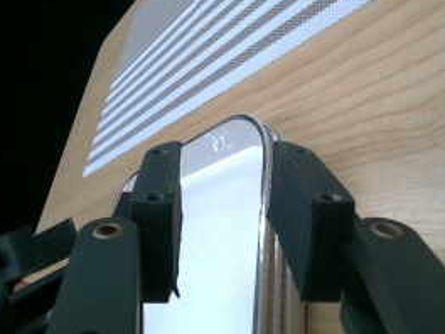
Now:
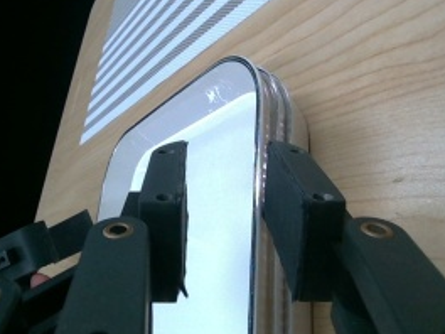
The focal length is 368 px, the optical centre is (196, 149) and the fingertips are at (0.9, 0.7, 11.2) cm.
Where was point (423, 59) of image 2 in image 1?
[409, 127]
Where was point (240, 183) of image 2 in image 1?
[244, 226]
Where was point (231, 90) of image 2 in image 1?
[237, 143]
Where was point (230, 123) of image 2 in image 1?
[235, 171]
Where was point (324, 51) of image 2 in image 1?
[322, 111]
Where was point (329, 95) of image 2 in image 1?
[326, 151]
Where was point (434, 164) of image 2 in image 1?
[417, 220]
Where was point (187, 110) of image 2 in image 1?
[196, 155]
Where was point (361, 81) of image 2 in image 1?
[355, 142]
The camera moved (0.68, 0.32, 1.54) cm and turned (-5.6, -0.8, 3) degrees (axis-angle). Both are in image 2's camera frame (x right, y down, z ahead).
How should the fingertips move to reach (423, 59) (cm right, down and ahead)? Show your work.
Same point in image 1: (409, 127)
Lens distortion: small
Without the rotation = (409, 127) rotated by (5.6, 0.8, -3) degrees = (416, 79)
Shift in y = 79 − 59 = 20 px
Pixels from centre = 79 − 149 = -70 px
Depth = (focal length × move down − pixels from centre × move ahead) / shift = (368 × 0.32 − (-70) × 1.54) / 20 = (117.76 − (-107.8)) / 20 = 225.56 / 20 = 11.3 cm
Right of the camera = (x − centre x) × depth / focal length = (423 − 196) × 11.3 / 368 = 7.0 cm
Down from the camera = (y − centre y) × depth / focal length = (59 − 149) × 11.3 / 368 = -2.8 cm
Offset = (right, down, depth) − fingertips = (7.0, -2.8, 11.3) − (0.9, 0.7, 11.2) = (6.1, -3.5, 0.1) cm
Between the fingers? no
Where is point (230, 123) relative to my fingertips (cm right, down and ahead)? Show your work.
Same point in image 1: (235, 171)
Lens distortion: small
Without the rotation = (235, 171) rotated by (5.6, 0.8, -3) degrees = (240, 133)
Shift in x = 240 − 230 = 10 px
Pixels from centre = 240 − 196 = 44 px
Depth = (focal length × move right − pixels from centre × move ahead) / shift = (368 × 0.68 − 44 × 1.54) / 10 = (250.24 − 67.76) / 10 = 182.48 / 10 = 18.2 cm
Right of the camera = (x − centre x) × depth / focal length = (230 − 196) × 18.2 / 368 = 1.7 cm
Down from the camera = (y − centre y) × depth / focal length = (123 − 149) × 18.2 / 368 = -1.3 cm
Offset = (right, down, depth) − fingertips = (1.7, -1.3, 18.2) − (0.9, 0.7, 11.2) = (0.8, -2.0, 7.0) cm
Between the fingers? no
